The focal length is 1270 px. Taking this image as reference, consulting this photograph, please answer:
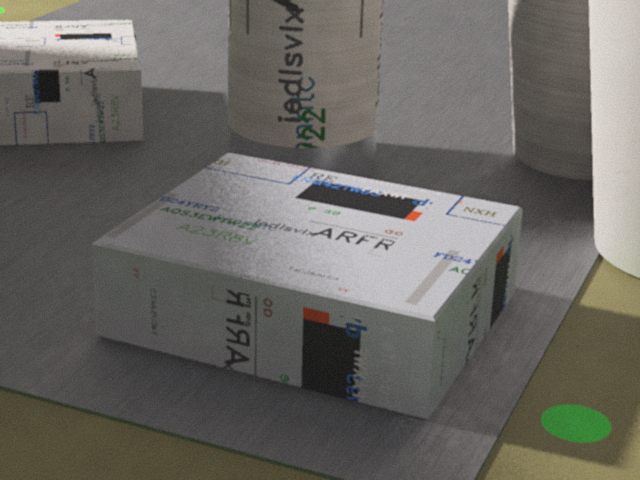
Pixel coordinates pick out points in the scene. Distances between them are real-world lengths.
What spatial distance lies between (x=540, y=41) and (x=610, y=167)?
0.077 meters

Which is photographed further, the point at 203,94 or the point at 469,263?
the point at 203,94

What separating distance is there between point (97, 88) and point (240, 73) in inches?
2.48

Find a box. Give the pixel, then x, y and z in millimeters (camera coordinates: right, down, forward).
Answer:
[311, 279], at (-2, 10, 310)

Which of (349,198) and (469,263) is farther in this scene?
(349,198)

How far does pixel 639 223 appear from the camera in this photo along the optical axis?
37.2 cm

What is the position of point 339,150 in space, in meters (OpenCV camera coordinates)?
(0.007, -0.031, 0.435)

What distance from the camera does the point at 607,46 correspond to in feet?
1.182

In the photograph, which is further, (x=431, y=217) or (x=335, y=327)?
(x=431, y=217)

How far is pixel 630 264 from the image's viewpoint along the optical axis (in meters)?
0.381

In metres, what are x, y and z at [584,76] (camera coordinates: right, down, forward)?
(0.090, -0.056, 0.433)

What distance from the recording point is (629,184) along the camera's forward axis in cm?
37.0

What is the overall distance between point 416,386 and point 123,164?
7.42 inches

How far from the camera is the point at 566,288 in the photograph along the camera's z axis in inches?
14.68

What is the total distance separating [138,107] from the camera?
0.469 meters

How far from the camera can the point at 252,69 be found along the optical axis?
426 millimetres

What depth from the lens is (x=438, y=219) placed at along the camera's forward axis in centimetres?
34.6

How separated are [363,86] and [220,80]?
0.130 metres
